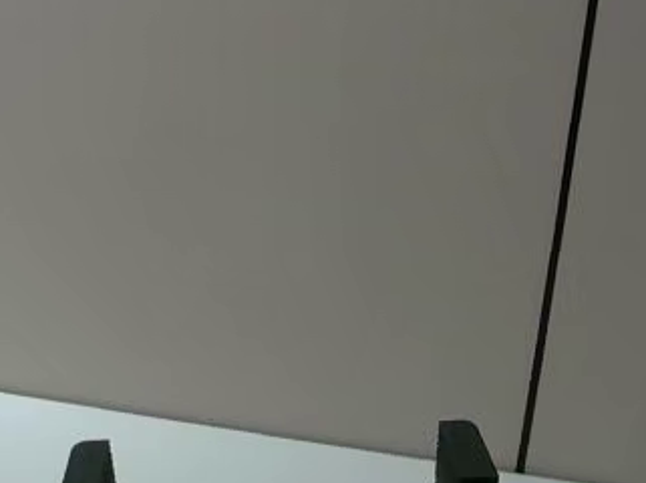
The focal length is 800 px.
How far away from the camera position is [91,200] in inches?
16.64

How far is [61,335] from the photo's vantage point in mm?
460

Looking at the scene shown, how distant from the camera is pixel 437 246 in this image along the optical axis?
397mm

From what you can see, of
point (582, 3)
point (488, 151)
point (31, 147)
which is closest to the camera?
point (582, 3)

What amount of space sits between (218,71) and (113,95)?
0.058m

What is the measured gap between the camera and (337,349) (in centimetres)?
42.9

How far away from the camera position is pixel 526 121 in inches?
14.43

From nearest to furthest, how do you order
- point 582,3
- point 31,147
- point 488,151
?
1. point 582,3
2. point 488,151
3. point 31,147

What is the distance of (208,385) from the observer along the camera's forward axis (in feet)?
1.487

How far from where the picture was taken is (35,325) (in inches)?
18.14

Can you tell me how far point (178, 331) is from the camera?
444mm

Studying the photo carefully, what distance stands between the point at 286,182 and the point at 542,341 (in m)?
0.151

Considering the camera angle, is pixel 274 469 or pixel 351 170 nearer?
pixel 351 170

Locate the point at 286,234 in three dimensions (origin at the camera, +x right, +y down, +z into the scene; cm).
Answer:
(-1.9, -0.4, 40.9)

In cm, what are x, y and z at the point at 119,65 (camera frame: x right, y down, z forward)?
(-10.3, -8.9, 39.1)

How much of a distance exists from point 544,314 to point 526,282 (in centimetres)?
2.0

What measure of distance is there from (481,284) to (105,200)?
20.1 centimetres

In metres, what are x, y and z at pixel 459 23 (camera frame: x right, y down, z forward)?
(0.060, -0.097, 0.355)

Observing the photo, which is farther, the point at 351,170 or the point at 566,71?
the point at 351,170

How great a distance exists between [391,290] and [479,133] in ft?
0.303

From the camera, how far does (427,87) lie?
36.9 cm

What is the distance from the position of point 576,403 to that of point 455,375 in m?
0.061
